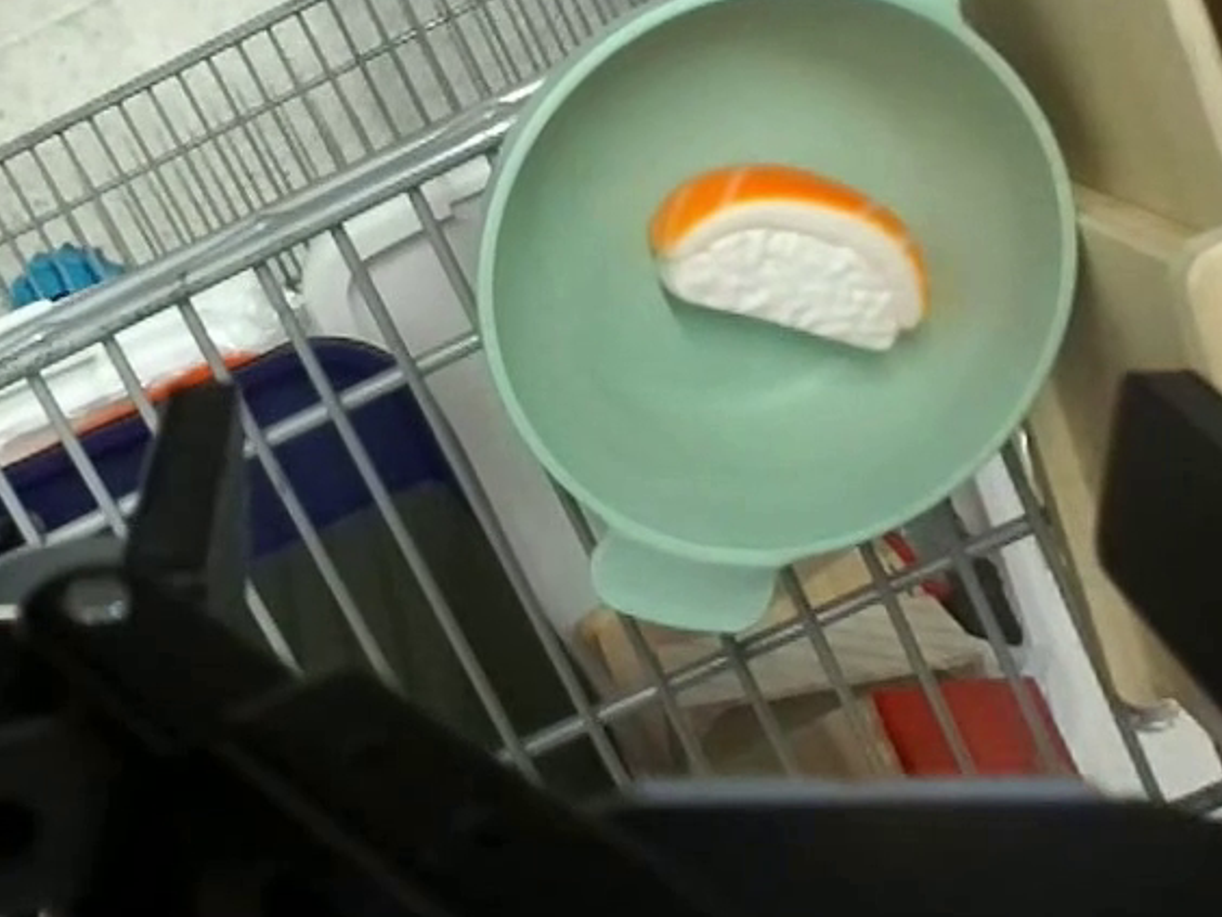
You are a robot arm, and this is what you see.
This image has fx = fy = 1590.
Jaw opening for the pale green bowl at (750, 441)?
11.9 centimeters

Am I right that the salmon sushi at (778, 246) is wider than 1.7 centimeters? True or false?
True

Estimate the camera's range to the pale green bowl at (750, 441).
35.8 centimeters

